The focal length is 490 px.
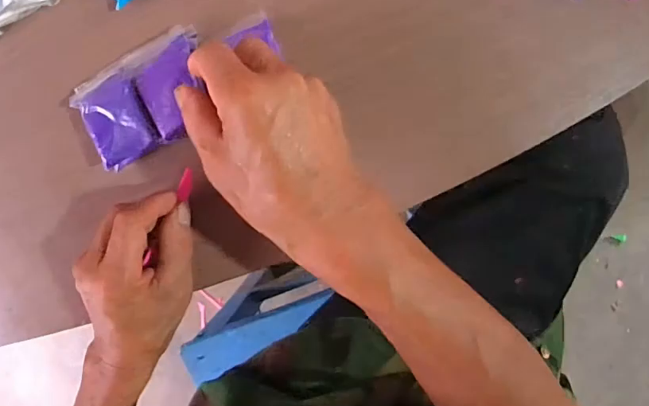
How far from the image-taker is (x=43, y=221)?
0.361 metres

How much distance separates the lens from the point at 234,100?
25.3 centimetres

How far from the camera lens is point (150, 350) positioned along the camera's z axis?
32.7 cm

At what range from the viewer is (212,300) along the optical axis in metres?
1.042

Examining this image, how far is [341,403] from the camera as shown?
376 mm

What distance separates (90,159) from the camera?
35.6cm
